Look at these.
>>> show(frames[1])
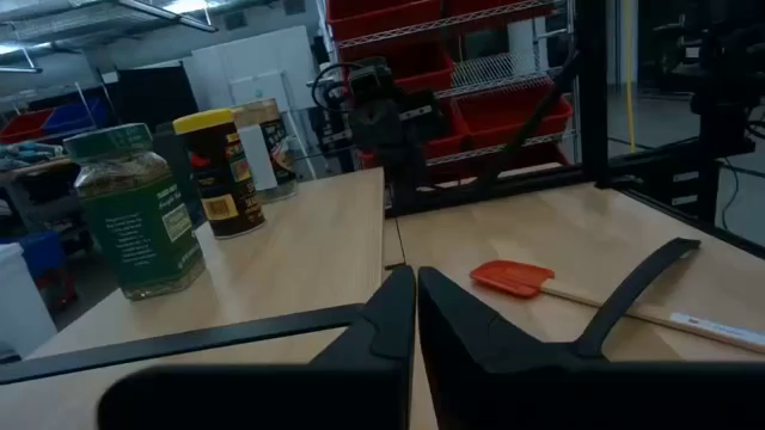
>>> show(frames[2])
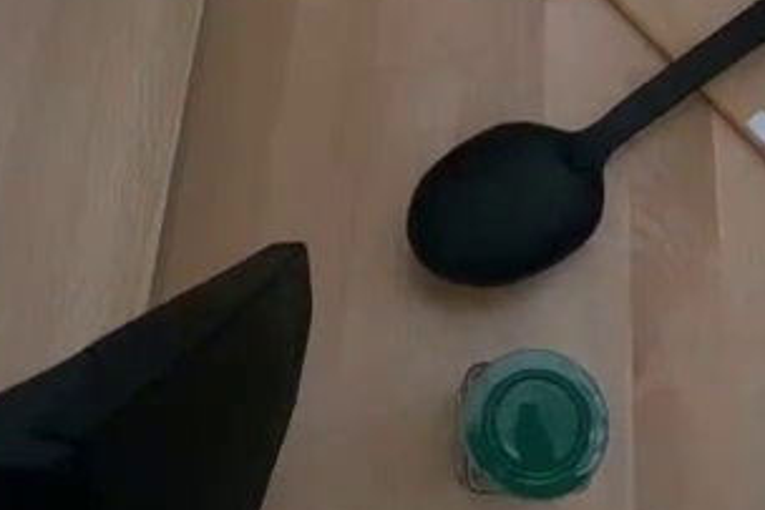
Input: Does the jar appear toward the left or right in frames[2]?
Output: right
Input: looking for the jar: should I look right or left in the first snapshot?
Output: left
